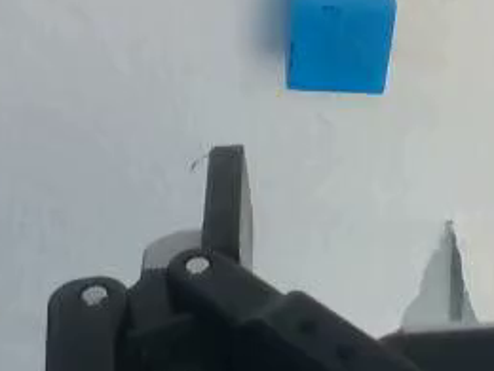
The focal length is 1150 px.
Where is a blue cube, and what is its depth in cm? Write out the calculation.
Pixel: (341, 19)
Edge pixels: (285, 21), (394, 21)
Size in pixels = 394 − 285 = 109 px
True size ≈ 5.1 cm
Depth = focal length × true size / size in pixels = 1150 × 5.1 / 109 = 53.8 cm
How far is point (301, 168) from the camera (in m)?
0.671
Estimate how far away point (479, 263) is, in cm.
72.8
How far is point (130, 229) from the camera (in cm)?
70.5
